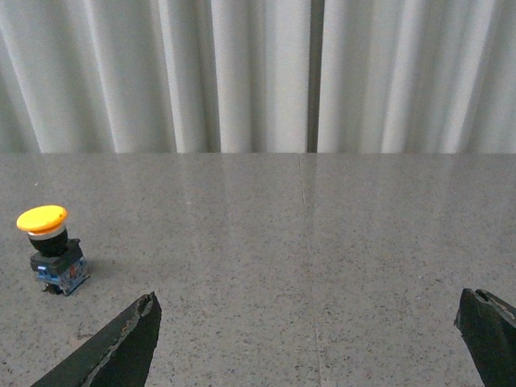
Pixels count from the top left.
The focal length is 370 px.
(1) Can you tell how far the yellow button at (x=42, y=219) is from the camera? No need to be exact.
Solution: Around 31 centimeters.
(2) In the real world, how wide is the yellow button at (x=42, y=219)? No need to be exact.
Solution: I'd say 4 centimeters.
